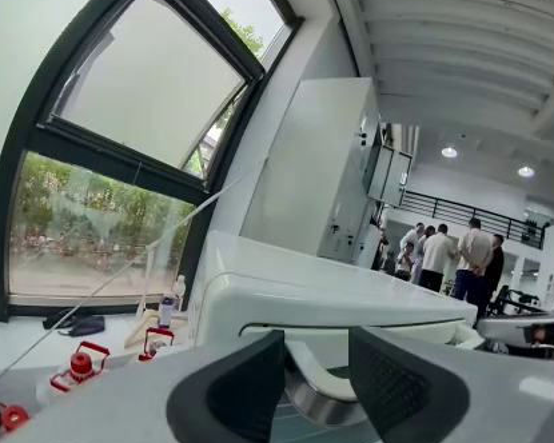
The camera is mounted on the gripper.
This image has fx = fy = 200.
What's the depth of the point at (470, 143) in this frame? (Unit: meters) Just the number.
3.946

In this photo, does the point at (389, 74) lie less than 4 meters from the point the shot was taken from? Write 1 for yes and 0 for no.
1

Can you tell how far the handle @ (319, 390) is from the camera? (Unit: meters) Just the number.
0.086

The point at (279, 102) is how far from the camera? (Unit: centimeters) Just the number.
105.7

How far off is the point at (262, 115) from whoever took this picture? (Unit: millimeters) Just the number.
1104

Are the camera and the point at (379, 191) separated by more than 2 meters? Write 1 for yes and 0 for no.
0

